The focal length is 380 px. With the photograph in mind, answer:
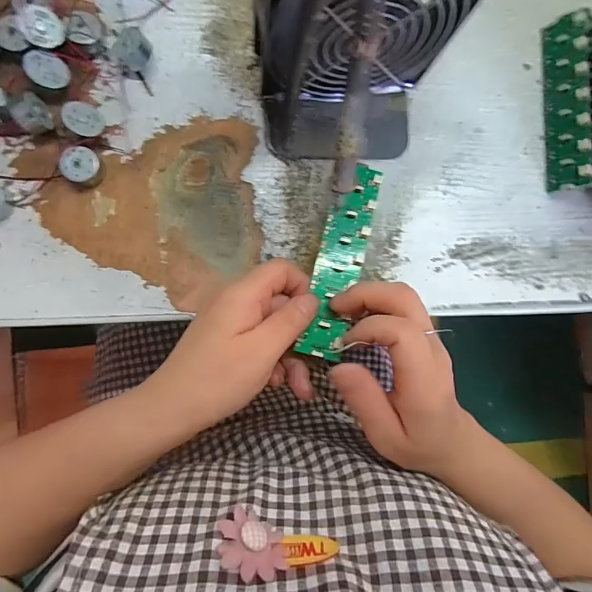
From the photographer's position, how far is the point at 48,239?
0.260 metres

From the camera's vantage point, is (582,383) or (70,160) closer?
(70,160)

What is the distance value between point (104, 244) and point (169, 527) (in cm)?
18.4

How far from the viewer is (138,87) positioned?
271 millimetres

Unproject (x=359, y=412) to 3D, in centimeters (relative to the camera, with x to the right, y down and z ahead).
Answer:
(3.6, 6.6, 21.6)

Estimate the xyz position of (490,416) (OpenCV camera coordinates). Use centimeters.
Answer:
(52.4, 32.4, 102.1)

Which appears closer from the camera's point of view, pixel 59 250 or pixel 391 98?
pixel 59 250

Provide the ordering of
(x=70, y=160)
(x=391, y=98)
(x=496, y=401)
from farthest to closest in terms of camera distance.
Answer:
1. (x=496, y=401)
2. (x=391, y=98)
3. (x=70, y=160)

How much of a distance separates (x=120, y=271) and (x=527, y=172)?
323 mm

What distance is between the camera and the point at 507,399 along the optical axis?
100.7 centimetres

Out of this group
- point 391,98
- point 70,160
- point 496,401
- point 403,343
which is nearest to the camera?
point 403,343

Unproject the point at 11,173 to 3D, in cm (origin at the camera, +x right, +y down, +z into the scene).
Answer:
(-19.2, -8.3, 25.9)

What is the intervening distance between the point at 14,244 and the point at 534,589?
0.367 metres

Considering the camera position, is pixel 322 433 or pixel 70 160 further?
pixel 322 433

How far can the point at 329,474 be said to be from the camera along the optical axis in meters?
0.248

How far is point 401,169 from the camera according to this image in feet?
0.963

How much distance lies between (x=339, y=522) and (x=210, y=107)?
28.8 centimetres

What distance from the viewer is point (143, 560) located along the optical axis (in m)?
0.184

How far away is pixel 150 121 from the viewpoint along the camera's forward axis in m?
0.271

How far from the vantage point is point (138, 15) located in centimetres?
27.2

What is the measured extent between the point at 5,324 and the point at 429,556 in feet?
0.965

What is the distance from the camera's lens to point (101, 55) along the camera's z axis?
10.51 inches

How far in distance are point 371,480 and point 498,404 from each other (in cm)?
93.8
